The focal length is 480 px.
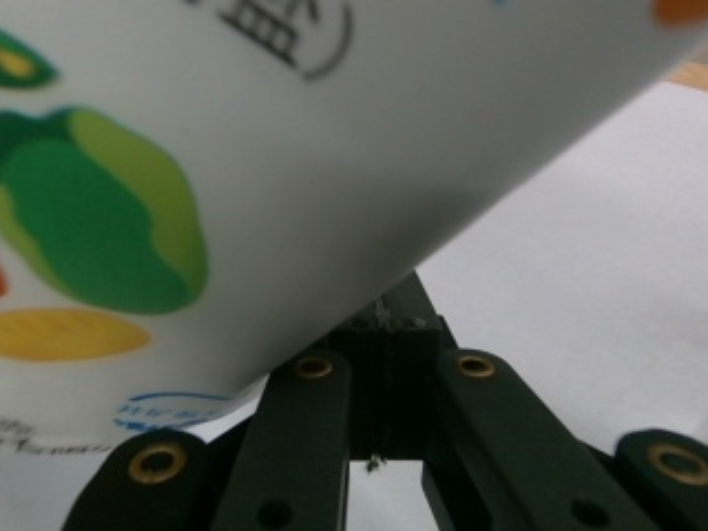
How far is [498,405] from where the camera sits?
0.06 metres

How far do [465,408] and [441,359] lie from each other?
0.041ft

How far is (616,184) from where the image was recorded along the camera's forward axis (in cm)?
23.2

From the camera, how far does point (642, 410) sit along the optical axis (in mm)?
154

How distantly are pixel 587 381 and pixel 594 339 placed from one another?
1.8cm

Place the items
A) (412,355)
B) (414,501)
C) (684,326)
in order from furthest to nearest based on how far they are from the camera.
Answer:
(684,326)
(414,501)
(412,355)

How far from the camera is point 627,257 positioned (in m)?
0.20

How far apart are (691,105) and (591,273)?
159mm

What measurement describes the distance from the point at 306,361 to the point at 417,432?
0.02 m

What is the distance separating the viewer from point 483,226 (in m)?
0.22

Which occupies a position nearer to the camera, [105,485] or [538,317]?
[105,485]

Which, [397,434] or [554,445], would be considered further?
[397,434]

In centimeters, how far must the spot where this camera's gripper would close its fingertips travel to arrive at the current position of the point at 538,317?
9.5

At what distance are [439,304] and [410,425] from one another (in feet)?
0.36

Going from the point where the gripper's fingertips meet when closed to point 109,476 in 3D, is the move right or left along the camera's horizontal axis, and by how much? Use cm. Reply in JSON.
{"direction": "left", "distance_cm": 3.0}

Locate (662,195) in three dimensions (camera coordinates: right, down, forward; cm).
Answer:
(13.9, -3.2, 22.5)

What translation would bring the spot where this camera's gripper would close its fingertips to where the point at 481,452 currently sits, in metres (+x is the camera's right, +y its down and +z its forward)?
(0.013, 0.015, -0.057)

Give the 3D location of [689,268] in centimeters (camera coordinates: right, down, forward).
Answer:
(13.0, 0.1, 19.4)

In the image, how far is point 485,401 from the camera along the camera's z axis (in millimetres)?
63

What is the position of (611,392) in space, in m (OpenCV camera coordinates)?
(0.082, 0.041, 0.158)

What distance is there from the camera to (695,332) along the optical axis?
17.3cm

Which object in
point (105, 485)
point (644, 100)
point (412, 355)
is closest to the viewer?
point (105, 485)

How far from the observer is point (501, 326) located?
17.8cm

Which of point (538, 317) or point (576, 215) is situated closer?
point (538, 317)

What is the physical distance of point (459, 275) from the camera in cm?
19.6

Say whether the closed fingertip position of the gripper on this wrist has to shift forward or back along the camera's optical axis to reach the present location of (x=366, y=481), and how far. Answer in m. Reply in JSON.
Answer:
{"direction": "forward", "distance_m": 0.029}
